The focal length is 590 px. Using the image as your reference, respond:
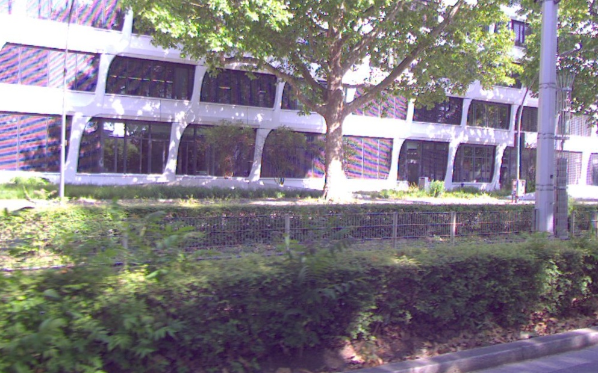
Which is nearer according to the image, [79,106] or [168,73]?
[79,106]

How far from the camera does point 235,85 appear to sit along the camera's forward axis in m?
38.1

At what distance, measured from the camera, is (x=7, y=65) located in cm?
3102

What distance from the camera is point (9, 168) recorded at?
31.0 metres

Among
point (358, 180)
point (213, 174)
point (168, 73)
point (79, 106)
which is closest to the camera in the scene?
point (213, 174)

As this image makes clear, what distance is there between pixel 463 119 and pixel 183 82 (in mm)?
24197

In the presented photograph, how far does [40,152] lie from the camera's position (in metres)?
32.0

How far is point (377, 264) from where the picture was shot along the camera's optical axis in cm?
506

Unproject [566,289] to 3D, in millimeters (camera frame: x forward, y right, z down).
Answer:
(6616, 2939, 1089)

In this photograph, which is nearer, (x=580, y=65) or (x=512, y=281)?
(x=512, y=281)

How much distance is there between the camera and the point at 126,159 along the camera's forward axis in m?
41.3

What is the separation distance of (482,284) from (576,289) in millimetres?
1901

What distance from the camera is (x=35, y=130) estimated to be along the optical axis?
31815 millimetres

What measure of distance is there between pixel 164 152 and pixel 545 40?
27.1 metres

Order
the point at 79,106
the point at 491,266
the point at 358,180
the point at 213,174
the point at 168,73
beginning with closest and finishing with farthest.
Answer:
the point at 491,266 < the point at 213,174 < the point at 79,106 < the point at 168,73 < the point at 358,180

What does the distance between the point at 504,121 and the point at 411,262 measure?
1959 inches

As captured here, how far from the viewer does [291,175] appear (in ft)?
132

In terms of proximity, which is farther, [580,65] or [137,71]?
[580,65]

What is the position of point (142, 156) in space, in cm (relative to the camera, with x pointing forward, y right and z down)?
(4186, -1116, -207)

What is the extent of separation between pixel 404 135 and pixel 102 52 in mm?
23394

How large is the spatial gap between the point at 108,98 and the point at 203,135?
20.5 ft

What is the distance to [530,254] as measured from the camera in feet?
20.3

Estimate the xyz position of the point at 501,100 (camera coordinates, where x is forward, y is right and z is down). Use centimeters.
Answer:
(5149, 1741, -719)
